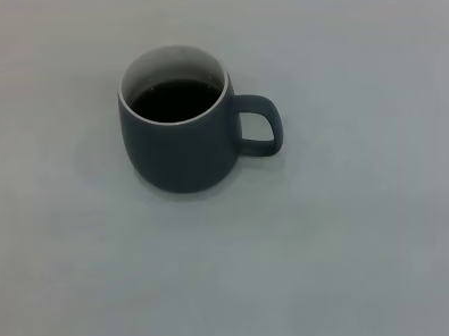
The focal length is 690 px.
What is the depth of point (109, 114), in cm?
63.2
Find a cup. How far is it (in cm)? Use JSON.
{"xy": [177, 142], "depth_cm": 51.6}
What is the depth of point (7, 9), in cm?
70.0
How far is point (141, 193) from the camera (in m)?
0.588
